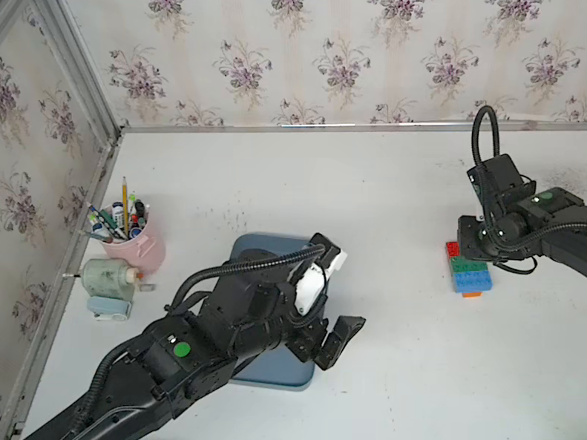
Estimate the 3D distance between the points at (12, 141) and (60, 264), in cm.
26.4
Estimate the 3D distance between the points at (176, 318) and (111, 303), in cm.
43.9
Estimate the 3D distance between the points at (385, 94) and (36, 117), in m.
0.700
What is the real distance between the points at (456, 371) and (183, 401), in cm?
51.5
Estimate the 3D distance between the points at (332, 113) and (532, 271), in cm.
65.8
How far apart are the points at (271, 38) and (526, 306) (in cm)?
71.8
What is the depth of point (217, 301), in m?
0.551
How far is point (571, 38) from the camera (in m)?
1.127
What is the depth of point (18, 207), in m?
0.948
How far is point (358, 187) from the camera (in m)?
1.141
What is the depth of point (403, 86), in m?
1.215
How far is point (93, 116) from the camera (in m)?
1.200
